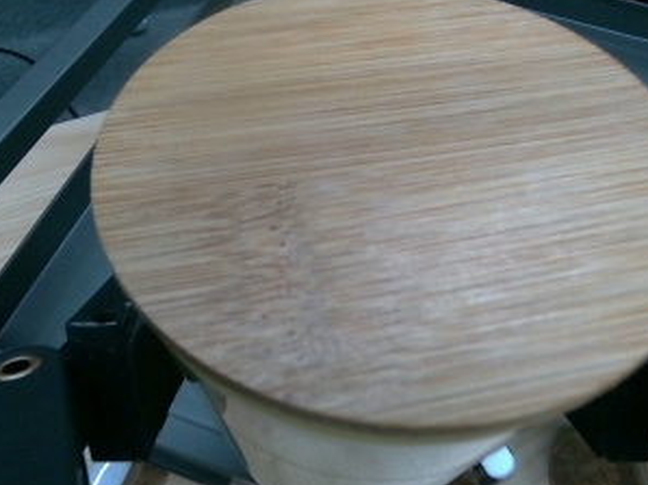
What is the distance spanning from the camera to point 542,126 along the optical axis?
2.46 inches

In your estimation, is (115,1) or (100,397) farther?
(115,1)

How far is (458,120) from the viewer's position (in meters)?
0.06

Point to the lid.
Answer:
[399,195]

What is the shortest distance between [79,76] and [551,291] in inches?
7.91

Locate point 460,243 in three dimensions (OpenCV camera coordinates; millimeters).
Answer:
(15, 0, 53)

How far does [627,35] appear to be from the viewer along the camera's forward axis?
307mm

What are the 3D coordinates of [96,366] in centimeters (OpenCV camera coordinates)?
(-3.5, 1.9, 7.0)

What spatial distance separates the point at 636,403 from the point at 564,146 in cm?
4.3

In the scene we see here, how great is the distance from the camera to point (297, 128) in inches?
2.39

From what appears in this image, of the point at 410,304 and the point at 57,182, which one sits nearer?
the point at 410,304

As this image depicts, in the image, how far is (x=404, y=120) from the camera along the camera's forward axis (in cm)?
6.2

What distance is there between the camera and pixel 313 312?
4.8 centimetres

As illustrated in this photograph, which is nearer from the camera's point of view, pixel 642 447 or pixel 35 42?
pixel 642 447

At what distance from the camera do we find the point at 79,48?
18.8 cm

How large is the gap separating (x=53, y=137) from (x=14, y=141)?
0.25m

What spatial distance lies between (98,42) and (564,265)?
0.21 metres

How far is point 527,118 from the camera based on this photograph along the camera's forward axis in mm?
63
